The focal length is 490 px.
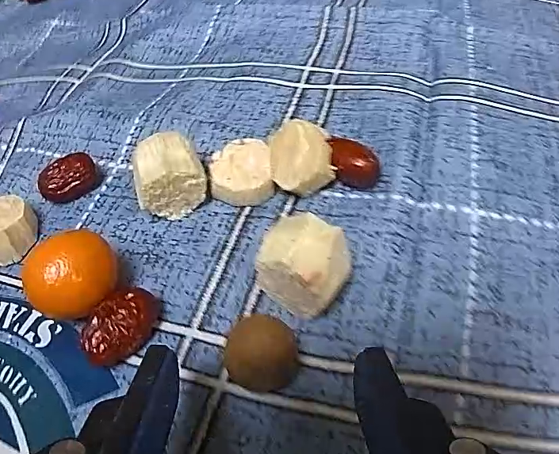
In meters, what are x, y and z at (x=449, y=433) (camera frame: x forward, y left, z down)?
(0.081, -0.032, 0.038)

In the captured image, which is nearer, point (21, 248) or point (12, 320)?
point (12, 320)

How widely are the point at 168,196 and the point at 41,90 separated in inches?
6.49

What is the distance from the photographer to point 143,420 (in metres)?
0.087

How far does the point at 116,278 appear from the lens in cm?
15.7

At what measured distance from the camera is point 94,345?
5.67 inches

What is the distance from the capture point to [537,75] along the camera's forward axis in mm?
231

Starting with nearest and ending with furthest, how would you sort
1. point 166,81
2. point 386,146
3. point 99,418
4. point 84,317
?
point 99,418
point 84,317
point 386,146
point 166,81

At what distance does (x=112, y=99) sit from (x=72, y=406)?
0.170m

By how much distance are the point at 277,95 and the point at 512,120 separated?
0.380 feet

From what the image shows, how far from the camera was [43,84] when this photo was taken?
0.283 metres

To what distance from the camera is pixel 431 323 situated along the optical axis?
14.8 centimetres

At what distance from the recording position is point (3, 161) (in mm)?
230

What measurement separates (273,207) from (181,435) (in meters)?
0.093

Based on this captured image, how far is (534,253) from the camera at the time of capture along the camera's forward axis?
0.523ft

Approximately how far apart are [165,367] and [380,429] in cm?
5.0

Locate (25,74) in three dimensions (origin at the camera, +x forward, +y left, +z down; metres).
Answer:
(0.301, 0.178, -0.109)

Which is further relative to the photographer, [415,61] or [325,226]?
[415,61]

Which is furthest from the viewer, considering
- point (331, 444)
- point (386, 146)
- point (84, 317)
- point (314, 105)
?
point (314, 105)

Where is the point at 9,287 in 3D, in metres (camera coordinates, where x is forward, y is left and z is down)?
(0.178, 0.111, 0.025)

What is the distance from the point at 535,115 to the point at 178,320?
7.33 inches

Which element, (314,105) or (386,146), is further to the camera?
(314,105)

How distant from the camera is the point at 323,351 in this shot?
147mm
